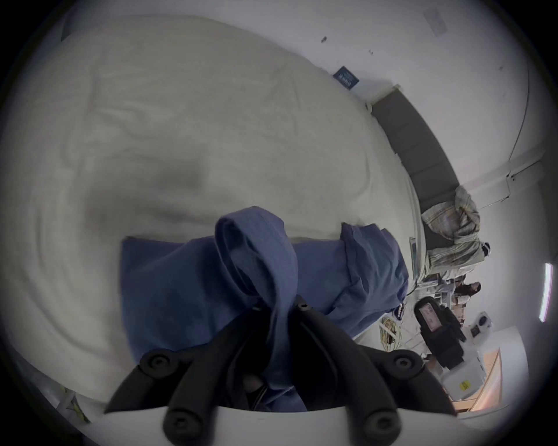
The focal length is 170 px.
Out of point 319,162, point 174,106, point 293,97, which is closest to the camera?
point 174,106

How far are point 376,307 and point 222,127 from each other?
0.33 meters

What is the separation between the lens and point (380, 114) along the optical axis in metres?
0.81

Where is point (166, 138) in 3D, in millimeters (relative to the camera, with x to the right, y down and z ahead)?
(-121, -92, 135)

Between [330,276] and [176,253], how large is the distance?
0.540ft

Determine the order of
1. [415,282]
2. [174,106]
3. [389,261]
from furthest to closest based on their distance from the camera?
[415,282], [389,261], [174,106]

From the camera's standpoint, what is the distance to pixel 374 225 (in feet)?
0.86

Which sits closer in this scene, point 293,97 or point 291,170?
point 291,170

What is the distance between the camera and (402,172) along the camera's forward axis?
0.67 m

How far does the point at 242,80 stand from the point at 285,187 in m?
0.23

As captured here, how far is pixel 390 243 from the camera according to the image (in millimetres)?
247

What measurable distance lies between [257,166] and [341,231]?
164mm

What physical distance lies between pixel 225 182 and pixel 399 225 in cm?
53.9

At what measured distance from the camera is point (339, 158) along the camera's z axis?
0.33m

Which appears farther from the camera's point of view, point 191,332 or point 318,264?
point 318,264

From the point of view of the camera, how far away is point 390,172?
21.34 inches

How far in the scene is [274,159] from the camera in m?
0.22

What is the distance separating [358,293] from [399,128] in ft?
3.45

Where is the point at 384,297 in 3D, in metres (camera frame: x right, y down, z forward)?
(0.164, 0.115, 0.207)

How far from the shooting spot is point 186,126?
151 mm

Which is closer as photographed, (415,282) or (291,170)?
(291,170)

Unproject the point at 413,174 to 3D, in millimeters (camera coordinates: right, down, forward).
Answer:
(715, -264, 667)

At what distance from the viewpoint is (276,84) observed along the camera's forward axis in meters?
0.28
